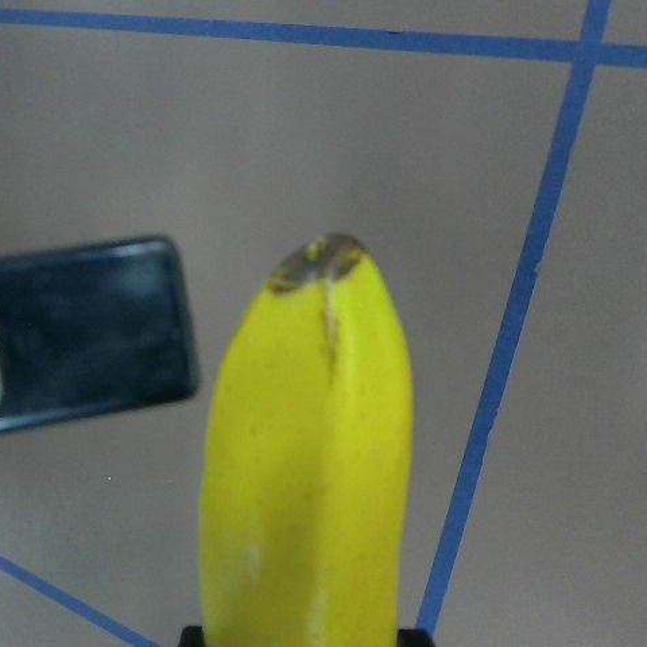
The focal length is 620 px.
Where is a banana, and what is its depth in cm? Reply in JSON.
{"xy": [309, 438], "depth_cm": 10.7}
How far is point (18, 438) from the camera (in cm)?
45.9
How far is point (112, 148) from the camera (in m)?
0.413
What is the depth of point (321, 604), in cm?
10.8
